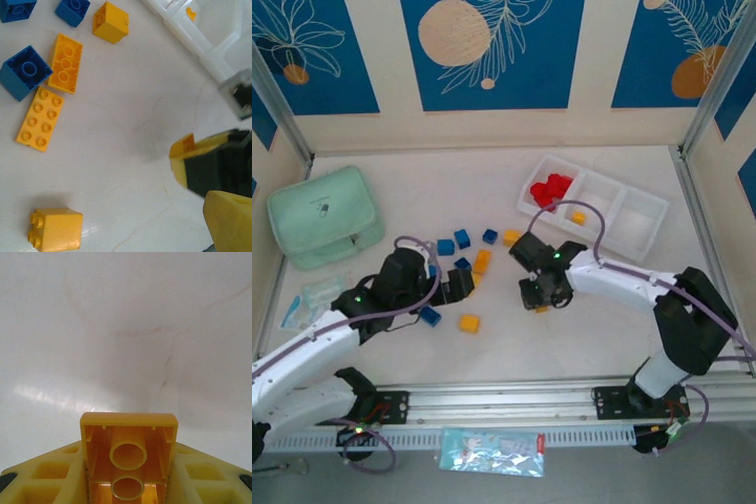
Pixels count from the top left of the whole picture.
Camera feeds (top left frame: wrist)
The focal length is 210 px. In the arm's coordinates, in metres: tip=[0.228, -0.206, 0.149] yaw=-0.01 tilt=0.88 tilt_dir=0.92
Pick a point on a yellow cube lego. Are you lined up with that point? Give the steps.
Yellow cube lego: pixel (56, 229)
Going straight down, the gripper lands at: (20, 186)
Error right in the image: about 0.026 m
Error up in the image: about -0.037 m
Image right, in the arm's axes = (cos(yaw), sin(yaw)) = (cos(-0.01), sin(-0.01)) = (1.000, -0.010)
Image up, in the arm's axes = (-sin(yaw), cos(yaw)) = (0.010, 1.000)
Move = error right * image right + error up * image up = 0.026 * (1.000, -0.010) + (-0.037) * (0.010, 1.000) = (0.026, -0.037) m
New position = tip + move = (0.228, -0.206) + (0.026, -0.037) = (0.254, -0.243) m
Length of the move = sqrt(0.026^2 + (-0.037)^2) = 0.045 m
Lined up (within 0.02 m)? 0.045 >= 0.02, so no
